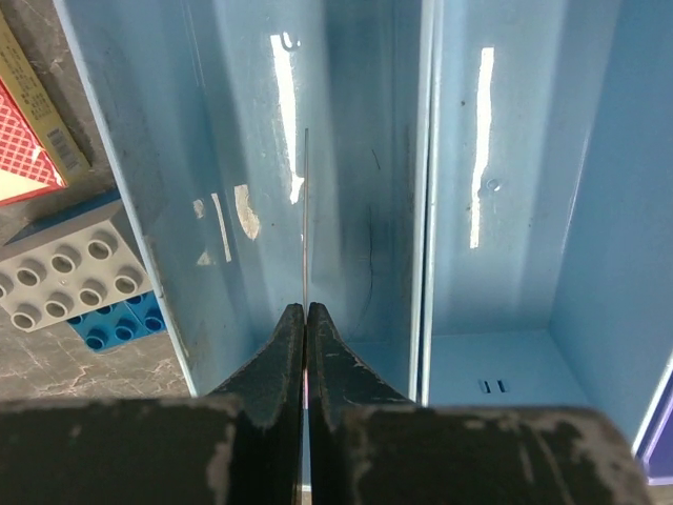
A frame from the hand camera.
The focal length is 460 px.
Ranking the point at 215,286 and the point at 184,125 by distance from the camera, which comes out farther?

the point at 215,286

I want to know how far the point at 96,260 is from the point at 649,235.

approx. 17.9 cm

Depth order question: does the point at 319,396 come after the point at 96,260 going away from the camera?

nope

For the point at 649,235 and the point at 19,354, which is farther from the camera?

the point at 19,354

